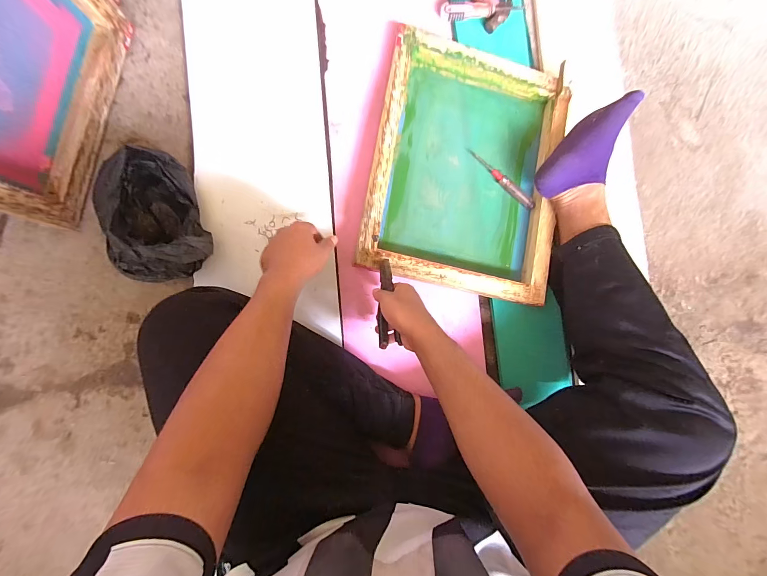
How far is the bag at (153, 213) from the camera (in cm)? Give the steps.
Endpoints: (152, 148), (152, 282)
Actual span ≈ 21.0 cm
Span in pixels = 282 - 148 = 134 px
Focal length ≈ 330 px
Depth = focal length * actual span / span in pixels = 330 * 21.0 / 134 = 51.7 cm
